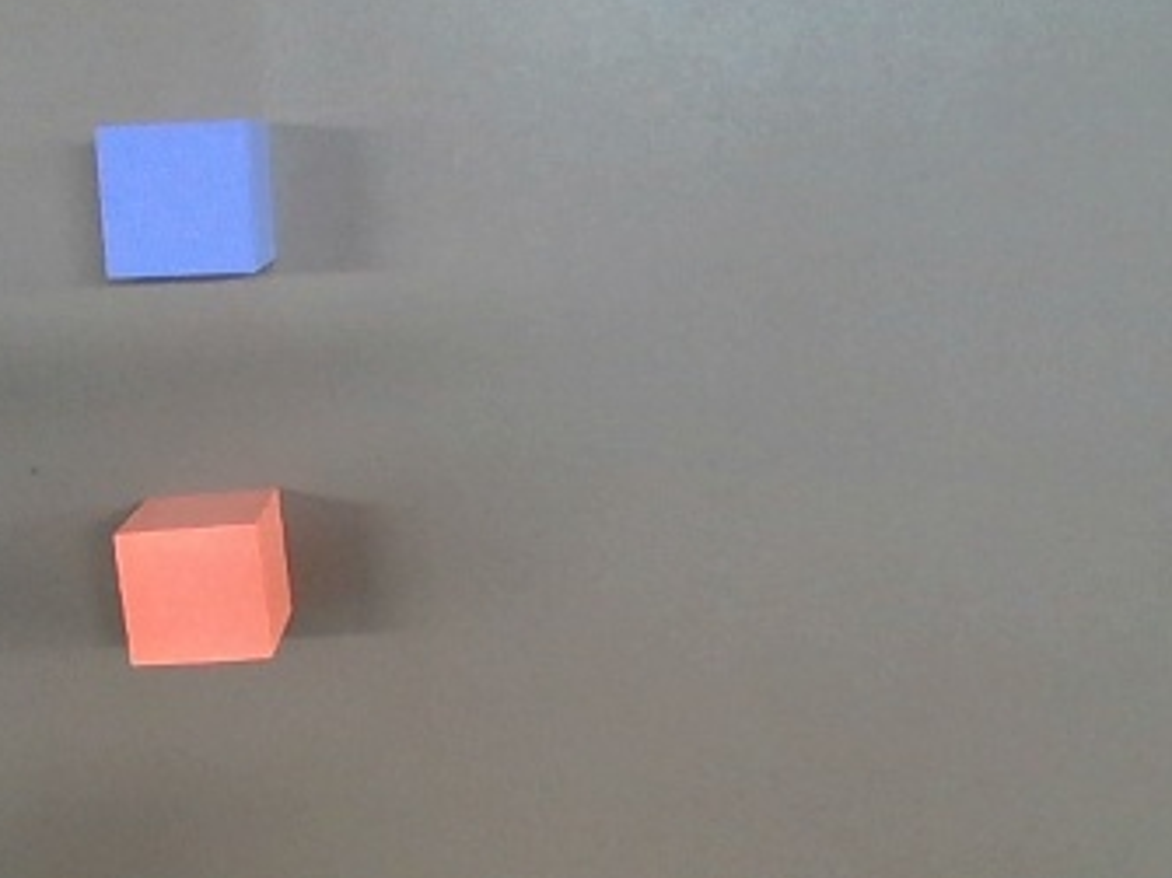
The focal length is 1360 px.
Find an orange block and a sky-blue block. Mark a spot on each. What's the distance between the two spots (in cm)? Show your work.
Orange block: pixel (201, 564), depth: about 56.8 cm
Sky-blue block: pixel (187, 190), depth: about 53.2 cm
Gap in the image plane: about 15.0 cm
Depth gap = 56.8 - 53.2 = 3.6 cm
Distance = sqrt(gap in the image plane^2 + depth gap^2) = sqrt(15.0^2 + 3.6^2) = 15.4 cm
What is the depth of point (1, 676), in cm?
65.2
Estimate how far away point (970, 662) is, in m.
0.629
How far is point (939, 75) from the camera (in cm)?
56.9
